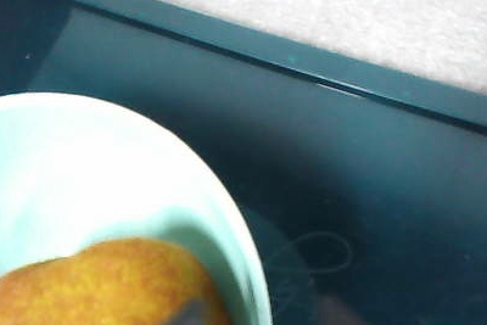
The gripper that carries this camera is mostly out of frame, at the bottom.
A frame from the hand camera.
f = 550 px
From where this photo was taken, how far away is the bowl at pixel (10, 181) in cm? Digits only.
15.7

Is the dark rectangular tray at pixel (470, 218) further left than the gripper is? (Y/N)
N

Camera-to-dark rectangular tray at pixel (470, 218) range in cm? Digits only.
16.2

